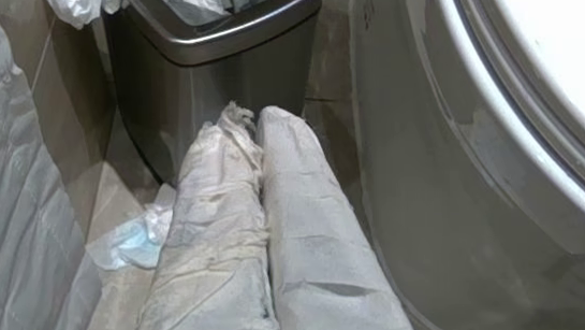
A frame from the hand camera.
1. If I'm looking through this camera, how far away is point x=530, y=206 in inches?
17.2 inches
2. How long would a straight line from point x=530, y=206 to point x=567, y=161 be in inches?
1.9 inches
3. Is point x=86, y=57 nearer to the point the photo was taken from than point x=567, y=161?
no
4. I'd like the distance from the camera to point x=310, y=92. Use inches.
37.6 inches
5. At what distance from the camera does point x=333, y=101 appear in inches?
37.2 inches
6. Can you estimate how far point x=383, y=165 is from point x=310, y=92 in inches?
8.4 inches
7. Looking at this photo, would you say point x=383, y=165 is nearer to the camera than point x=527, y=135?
no
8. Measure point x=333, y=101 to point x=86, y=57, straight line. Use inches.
13.5 inches
